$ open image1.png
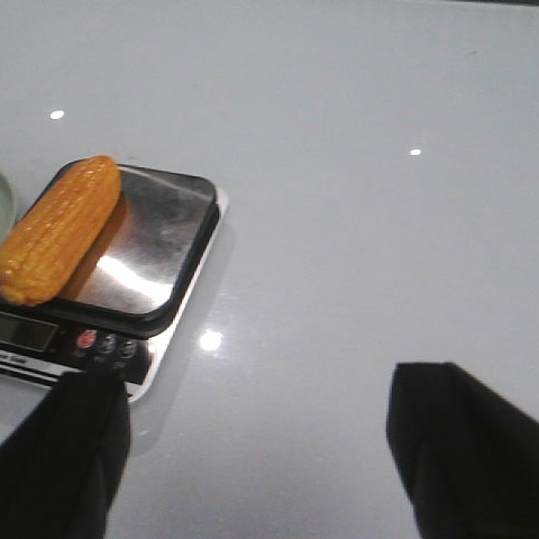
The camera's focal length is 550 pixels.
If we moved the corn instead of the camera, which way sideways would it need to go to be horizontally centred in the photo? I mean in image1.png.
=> Right
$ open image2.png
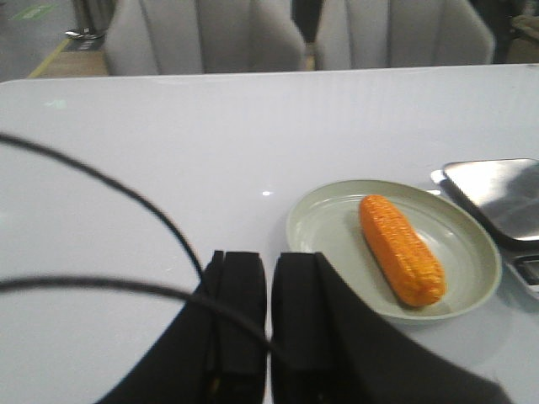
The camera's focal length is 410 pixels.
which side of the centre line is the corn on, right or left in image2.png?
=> Right
